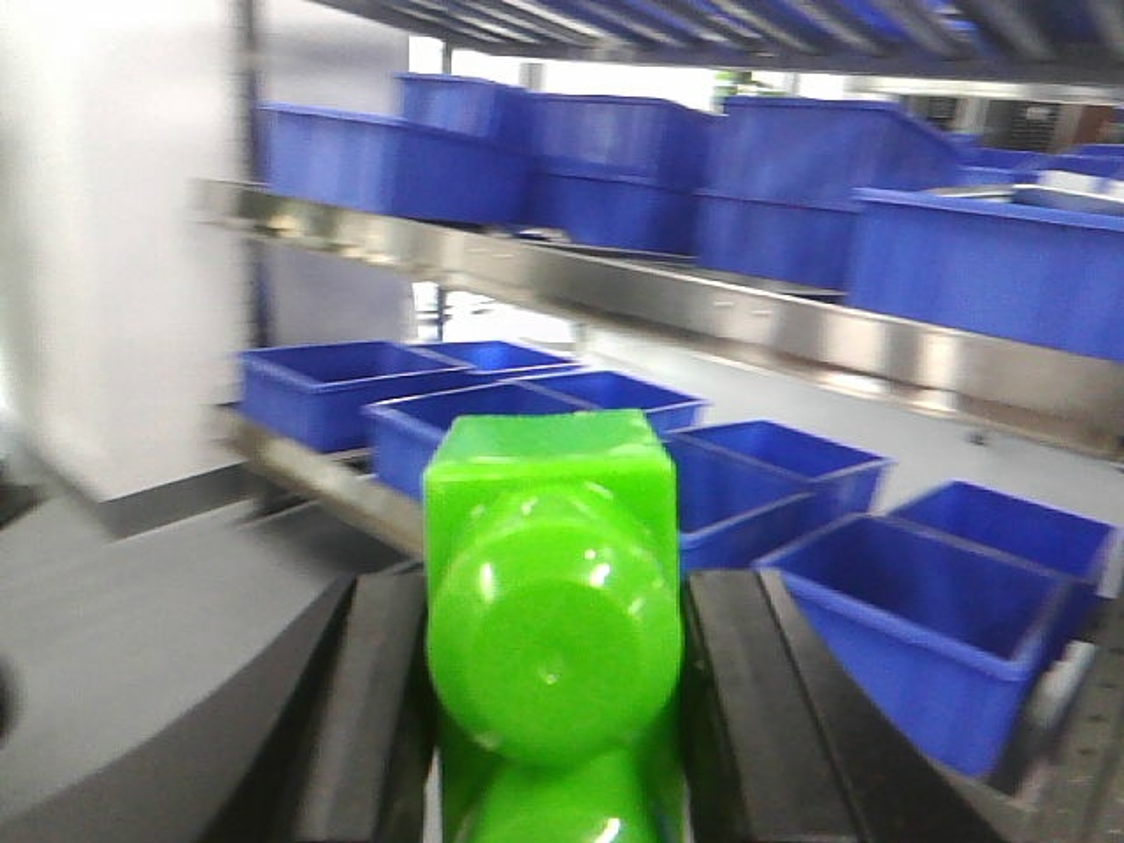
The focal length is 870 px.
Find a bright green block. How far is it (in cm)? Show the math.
Pixel: (554, 596)
Edge pixels: (427, 629), (681, 625)
Apparent span = sqrt((681 - 427)^2 + (629 - 625)^2) = 254 px
True span: about 2.8 cm
Depth = focal length * true span / apparent span = 870 * 2.8 / 254 = 9.6 cm
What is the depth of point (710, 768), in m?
0.090
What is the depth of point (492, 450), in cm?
11.3
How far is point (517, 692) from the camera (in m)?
0.092
